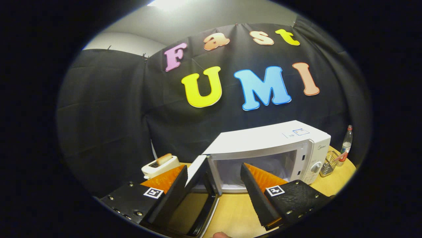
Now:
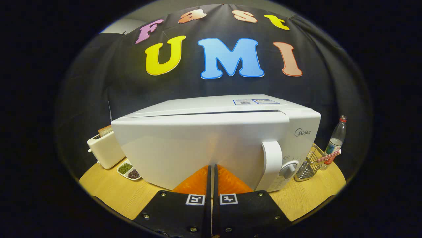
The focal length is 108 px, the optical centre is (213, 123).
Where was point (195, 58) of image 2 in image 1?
[234, 90]
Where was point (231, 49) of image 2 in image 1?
[263, 80]
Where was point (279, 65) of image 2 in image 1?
[300, 86]
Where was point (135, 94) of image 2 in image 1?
[181, 123]
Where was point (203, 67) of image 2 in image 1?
[243, 99]
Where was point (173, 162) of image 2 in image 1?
hidden
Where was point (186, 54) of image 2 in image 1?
[224, 86]
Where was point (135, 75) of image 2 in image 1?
[176, 105]
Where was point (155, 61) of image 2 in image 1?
[196, 93]
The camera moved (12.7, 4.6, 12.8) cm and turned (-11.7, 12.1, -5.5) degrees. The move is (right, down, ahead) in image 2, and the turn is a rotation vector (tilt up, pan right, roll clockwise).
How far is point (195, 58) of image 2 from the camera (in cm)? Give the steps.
Same point in image 1: (234, 90)
Lens distortion: too large to triangulate
Depth ≈ 48.0 cm
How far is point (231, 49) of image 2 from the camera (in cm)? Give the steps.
Same point in image 1: (263, 80)
Lens distortion: too large to triangulate
Depth ≈ 44.5 cm
